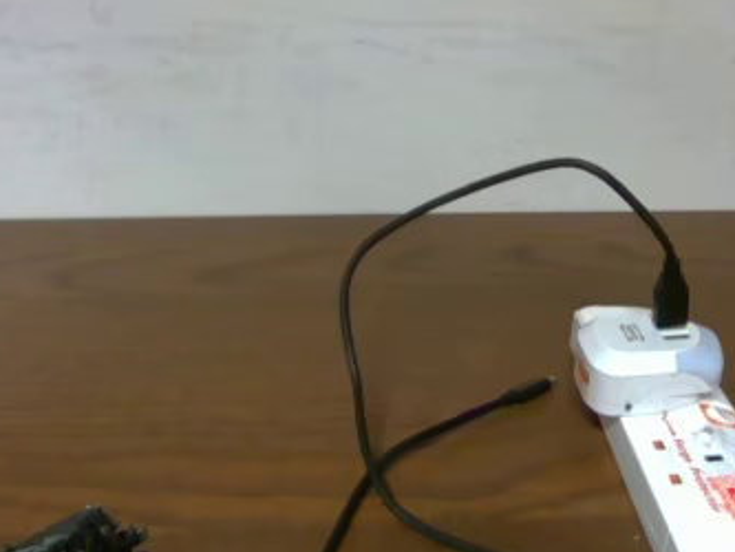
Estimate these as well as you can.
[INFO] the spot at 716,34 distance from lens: 21 inches
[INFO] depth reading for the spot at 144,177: 24 inches
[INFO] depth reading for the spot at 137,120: 23 inches
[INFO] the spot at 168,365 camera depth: 17 inches
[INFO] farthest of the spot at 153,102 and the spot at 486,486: The spot at 153,102
